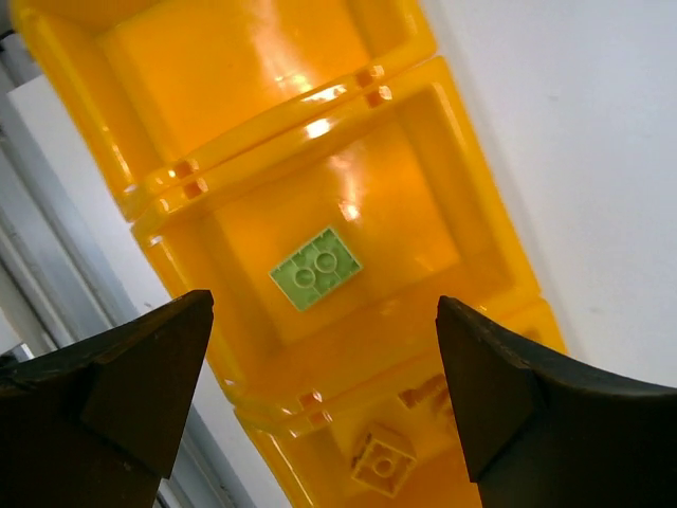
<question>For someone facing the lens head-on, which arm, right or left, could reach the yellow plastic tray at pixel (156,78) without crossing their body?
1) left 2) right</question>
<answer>2</answer>
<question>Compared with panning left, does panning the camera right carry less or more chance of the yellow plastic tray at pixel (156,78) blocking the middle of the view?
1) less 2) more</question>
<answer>1</answer>
